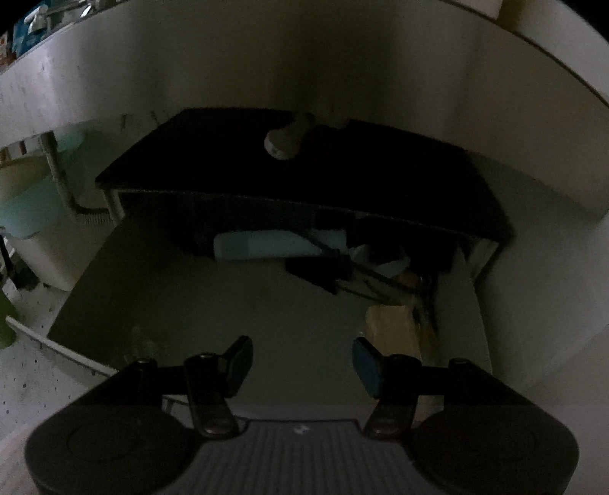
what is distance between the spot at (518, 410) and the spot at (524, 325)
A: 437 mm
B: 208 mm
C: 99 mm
B
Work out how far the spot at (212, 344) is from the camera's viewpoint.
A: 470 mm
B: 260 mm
B
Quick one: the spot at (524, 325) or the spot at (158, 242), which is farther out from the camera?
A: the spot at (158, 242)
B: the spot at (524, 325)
A
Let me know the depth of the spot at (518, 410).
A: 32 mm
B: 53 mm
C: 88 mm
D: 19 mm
B
